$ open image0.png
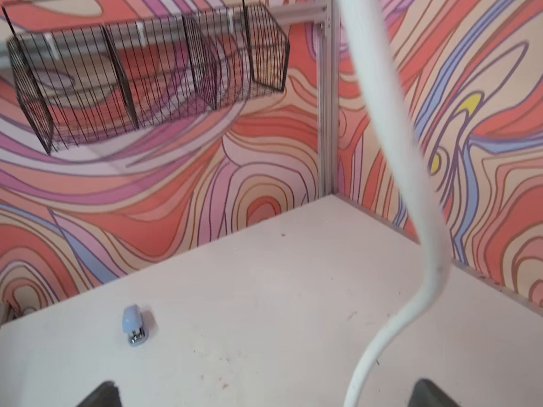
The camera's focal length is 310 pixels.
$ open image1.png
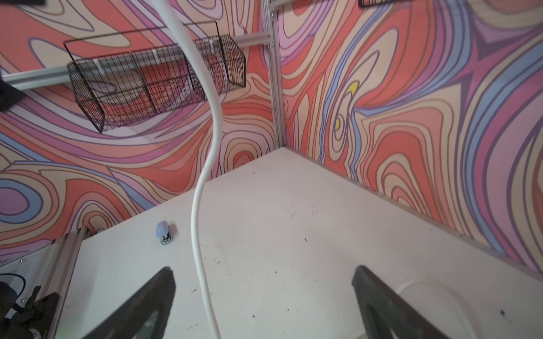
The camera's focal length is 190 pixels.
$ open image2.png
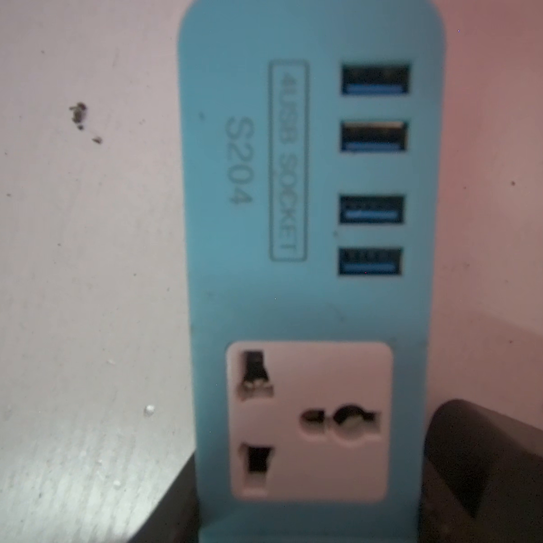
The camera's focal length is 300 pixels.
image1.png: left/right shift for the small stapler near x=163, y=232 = left by 240 mm
